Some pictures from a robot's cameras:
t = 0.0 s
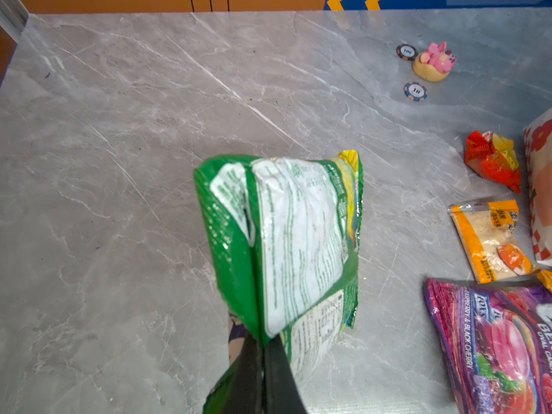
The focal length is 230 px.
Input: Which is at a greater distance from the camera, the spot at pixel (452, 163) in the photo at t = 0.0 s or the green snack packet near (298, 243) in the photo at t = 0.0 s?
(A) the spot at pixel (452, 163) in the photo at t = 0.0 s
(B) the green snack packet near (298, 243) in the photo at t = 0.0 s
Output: A
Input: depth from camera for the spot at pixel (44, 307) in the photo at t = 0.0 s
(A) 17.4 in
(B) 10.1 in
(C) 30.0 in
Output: B
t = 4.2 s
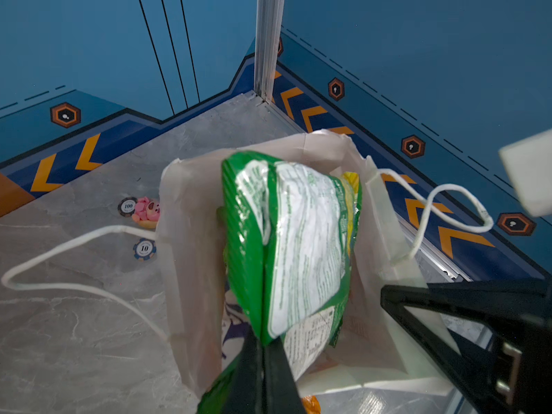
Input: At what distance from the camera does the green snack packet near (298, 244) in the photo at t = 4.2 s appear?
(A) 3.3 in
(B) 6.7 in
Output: A
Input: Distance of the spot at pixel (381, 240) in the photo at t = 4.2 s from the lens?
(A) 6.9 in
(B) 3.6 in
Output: A
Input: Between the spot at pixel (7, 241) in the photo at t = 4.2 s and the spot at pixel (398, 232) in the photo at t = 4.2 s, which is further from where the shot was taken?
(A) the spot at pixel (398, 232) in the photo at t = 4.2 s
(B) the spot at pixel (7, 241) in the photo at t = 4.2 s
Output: B
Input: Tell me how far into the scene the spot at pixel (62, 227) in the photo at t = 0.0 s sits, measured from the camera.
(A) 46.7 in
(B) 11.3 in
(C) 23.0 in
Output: B
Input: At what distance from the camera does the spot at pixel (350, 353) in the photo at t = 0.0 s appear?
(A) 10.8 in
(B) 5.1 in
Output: A
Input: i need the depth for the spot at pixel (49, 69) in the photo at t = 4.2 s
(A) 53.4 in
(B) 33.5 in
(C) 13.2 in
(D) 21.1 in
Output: C
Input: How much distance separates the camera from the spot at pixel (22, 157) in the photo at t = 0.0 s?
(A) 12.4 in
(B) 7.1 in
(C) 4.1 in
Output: A
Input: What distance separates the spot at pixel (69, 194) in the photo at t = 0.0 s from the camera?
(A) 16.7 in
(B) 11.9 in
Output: B
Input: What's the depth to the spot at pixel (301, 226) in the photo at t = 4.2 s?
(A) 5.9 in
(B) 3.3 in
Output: B
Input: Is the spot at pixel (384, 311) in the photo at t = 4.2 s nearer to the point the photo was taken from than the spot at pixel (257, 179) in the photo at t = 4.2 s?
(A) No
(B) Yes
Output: A
